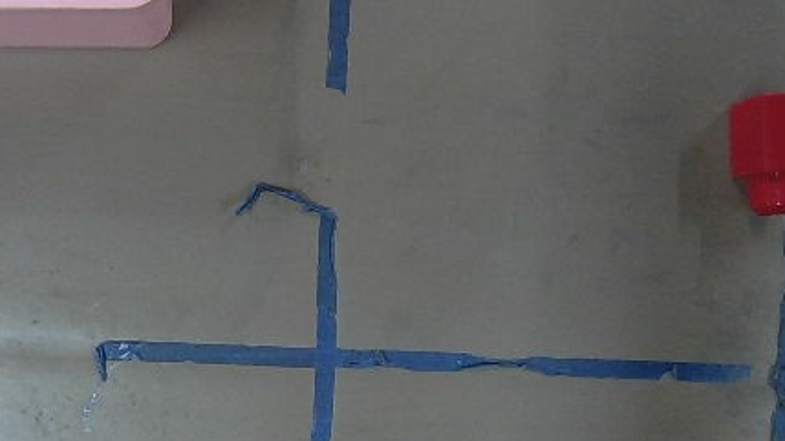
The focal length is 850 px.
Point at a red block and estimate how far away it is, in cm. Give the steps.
Location: (776, 129)
Opposite edges: (778, 94), (778, 213)
Apparent span = 213 − 94 = 119 px
Actual span ≈ 5.6 cm
Distance = focal length × actual span ÷ apparent span = 850 × 5.6 ÷ 119 = 40.0 cm
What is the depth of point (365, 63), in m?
0.426
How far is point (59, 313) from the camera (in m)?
0.431
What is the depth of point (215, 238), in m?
0.430
